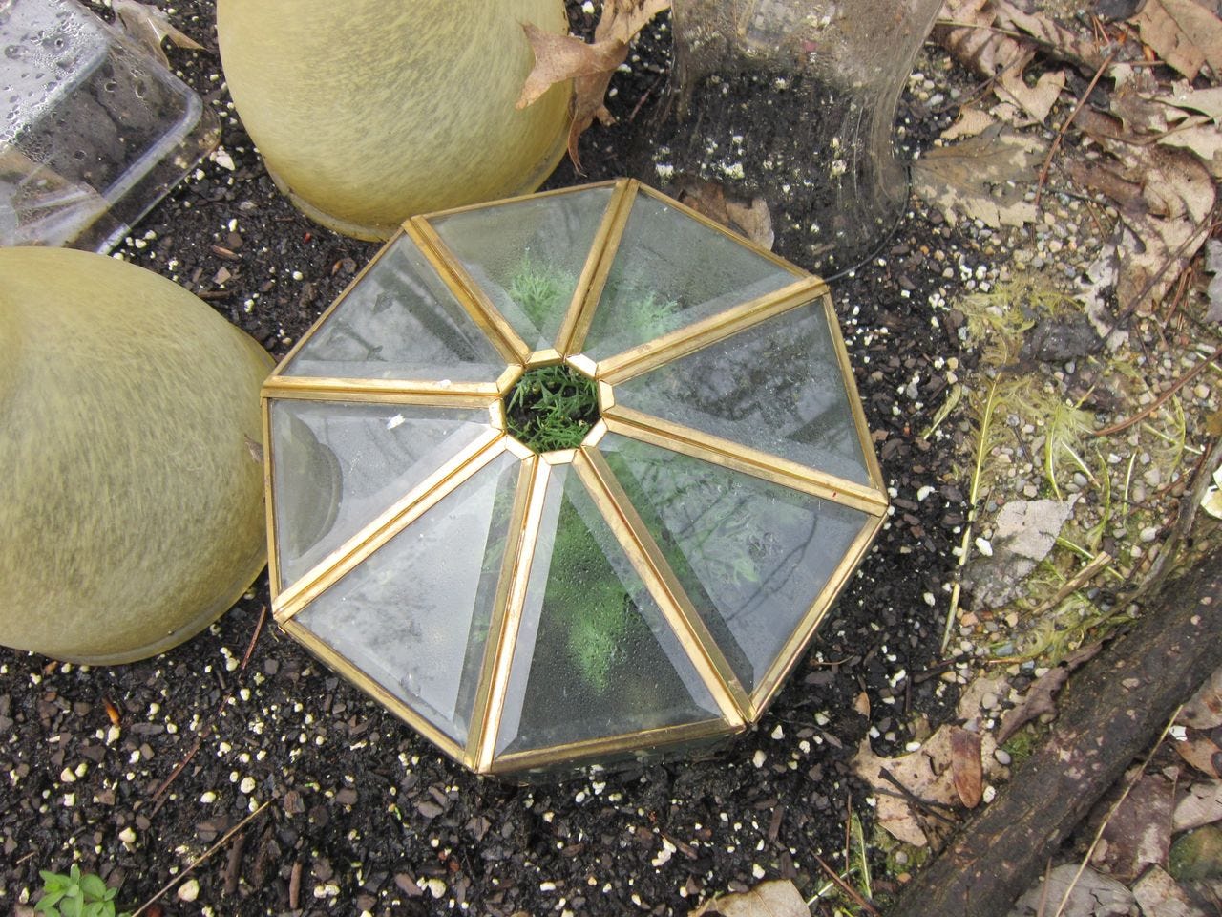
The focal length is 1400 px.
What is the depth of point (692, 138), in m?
0.876
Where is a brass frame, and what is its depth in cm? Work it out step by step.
Position in the image: (589, 479)
Opposite edges: (271, 590), (853, 390)
Size in the image = √((853 − 271)² + (590 − 390)²) = 615 px
Physical size ≈ 29.1 cm
Depth = focal length × physical size ÷ size in the image = 1400 × 29.1 ÷ 615 = 66.2 cm
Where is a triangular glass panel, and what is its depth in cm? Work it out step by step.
Position in the image: (428, 602)
Opposite edges: (384, 688), (504, 453)
Size in the image = √((504 − 384)² + (688 − 453)²) = 264 px
Physical size ≈ 12.4 cm
Depth = focal length × physical size ÷ size in the image = 1400 × 12.4 ÷ 264 = 65.8 cm
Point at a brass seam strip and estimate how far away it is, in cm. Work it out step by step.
Position in the image: (500, 612)
Opposite edges: (468, 767), (532, 454)
Size in the image = √((532 − 468)² + (767 − 454)²) = 319 px
Physical size ≈ 14.7 cm
Depth = focal length × physical size ÷ size in the image = 1400 × 14.7 ÷ 319 = 64.5 cm
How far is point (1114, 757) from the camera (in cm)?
78.1
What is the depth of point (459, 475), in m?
0.650
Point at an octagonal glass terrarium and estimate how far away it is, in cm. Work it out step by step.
Position in the image: (566, 479)
Opposite edges: (273, 558), (854, 401)
Size in the image = √((854 − 273)² + (558 − 401)²) = 602 px
Physical size ≈ 28.7 cm
Depth = focal length × physical size ÷ size in the image = 1400 × 28.7 ÷ 602 = 66.7 cm
